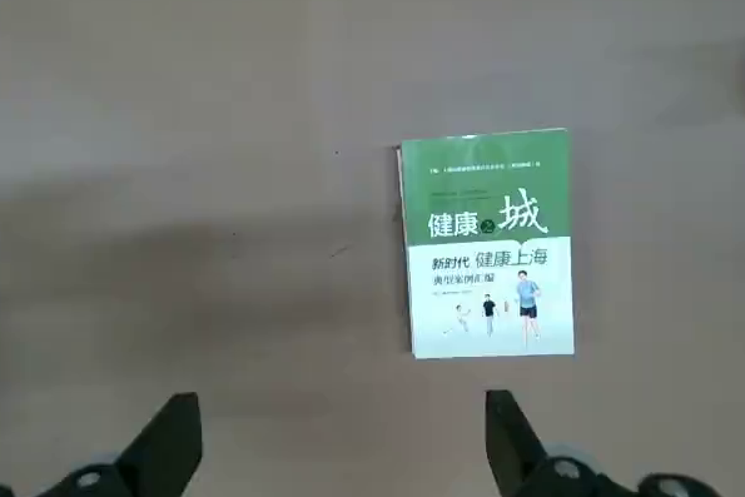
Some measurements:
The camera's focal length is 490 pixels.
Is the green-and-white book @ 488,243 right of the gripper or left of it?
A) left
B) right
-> B)
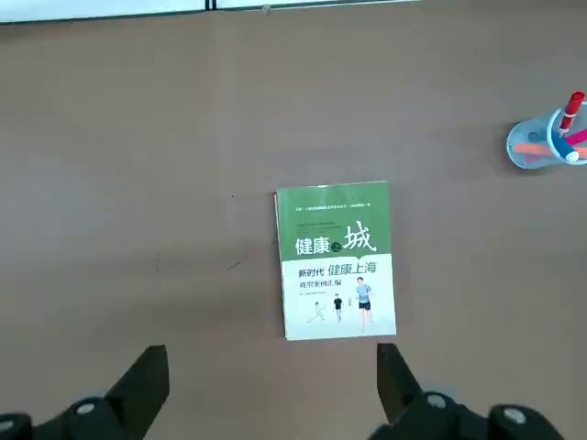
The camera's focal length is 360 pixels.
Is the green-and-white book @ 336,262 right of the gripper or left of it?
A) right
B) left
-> A)
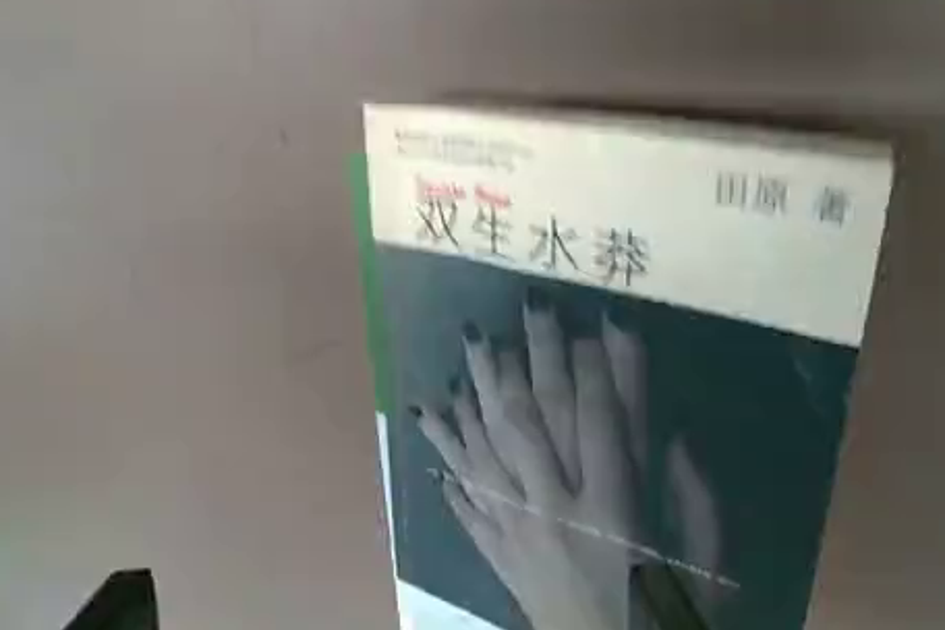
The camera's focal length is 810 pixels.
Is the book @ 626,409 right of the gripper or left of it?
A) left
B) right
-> B)
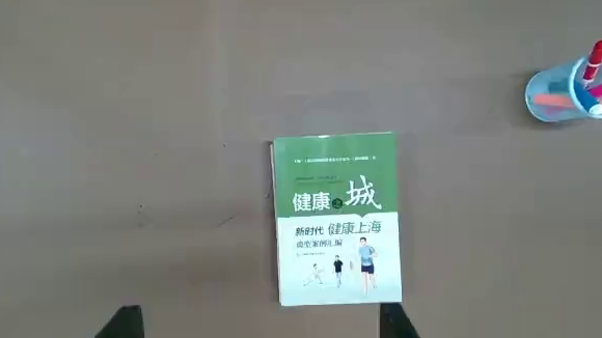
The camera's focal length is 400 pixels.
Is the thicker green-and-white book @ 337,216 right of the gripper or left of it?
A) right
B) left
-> A)
